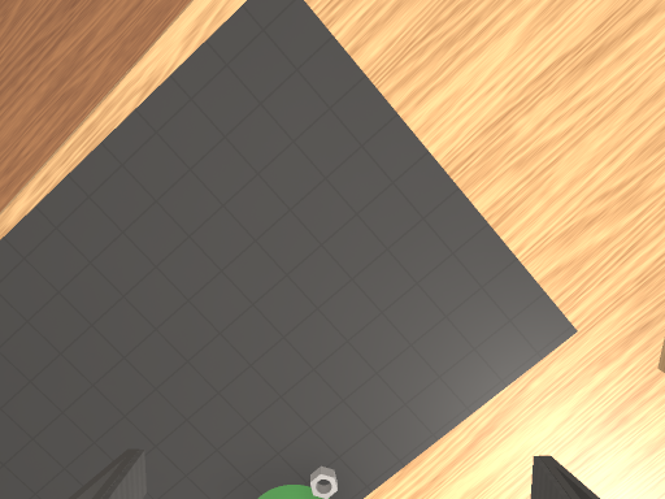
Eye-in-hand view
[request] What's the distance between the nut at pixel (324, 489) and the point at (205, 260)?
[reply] My estimate is 16.8 cm.
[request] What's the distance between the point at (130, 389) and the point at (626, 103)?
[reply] My estimate is 34.7 cm.
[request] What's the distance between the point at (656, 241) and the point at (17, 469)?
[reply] My estimate is 43.3 cm.
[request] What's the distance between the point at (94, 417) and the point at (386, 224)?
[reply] My estimate is 22.5 cm.
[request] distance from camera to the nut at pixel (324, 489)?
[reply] Maybe 31.1 cm.
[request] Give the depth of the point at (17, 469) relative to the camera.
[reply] The depth is 31.3 cm.
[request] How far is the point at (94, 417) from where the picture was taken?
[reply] 30.7 cm from the camera.
